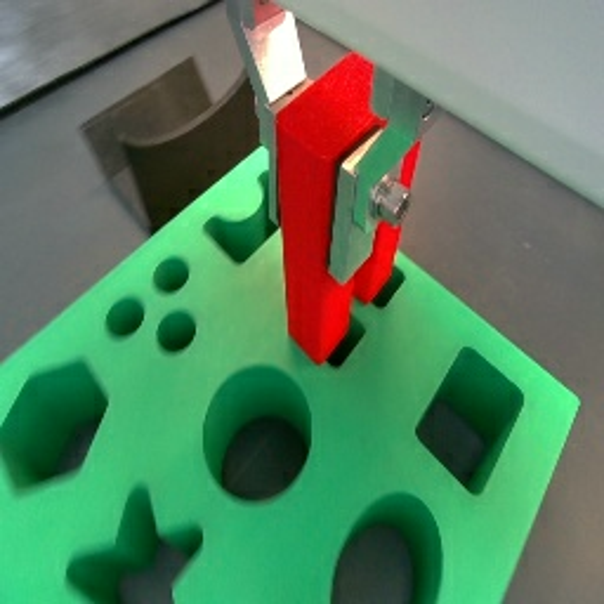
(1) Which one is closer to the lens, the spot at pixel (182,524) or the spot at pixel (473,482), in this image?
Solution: spot at pixel (182,524)
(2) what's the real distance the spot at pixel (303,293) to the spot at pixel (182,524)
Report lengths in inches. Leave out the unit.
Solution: 3.6
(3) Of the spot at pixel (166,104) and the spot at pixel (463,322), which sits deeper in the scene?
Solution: spot at pixel (166,104)
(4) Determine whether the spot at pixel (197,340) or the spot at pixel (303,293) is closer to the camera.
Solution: spot at pixel (303,293)
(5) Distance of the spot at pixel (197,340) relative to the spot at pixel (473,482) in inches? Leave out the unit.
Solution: 6.2
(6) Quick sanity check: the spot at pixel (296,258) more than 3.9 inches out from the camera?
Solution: Yes
